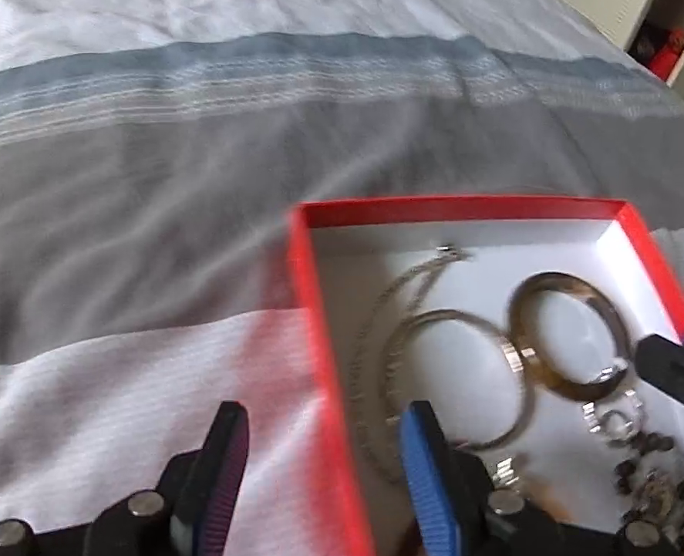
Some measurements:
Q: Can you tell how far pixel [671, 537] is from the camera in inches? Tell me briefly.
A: Close to 6.5 inches.
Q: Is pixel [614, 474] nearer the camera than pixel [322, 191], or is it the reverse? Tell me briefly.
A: Pixel [614, 474] is nearer.
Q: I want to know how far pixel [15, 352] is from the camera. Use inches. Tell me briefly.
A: The depth is 6.6 inches.
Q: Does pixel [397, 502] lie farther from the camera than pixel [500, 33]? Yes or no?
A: No
